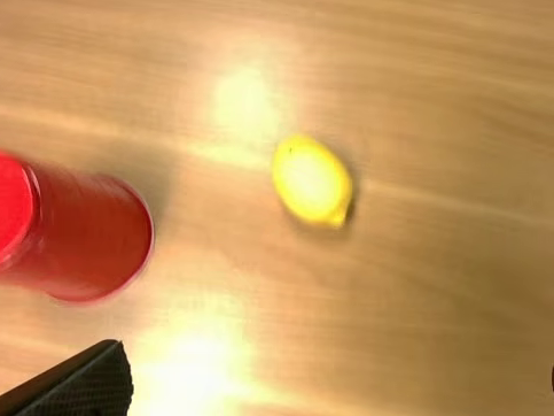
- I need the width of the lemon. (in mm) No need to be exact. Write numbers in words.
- Sixty-five millimetres.
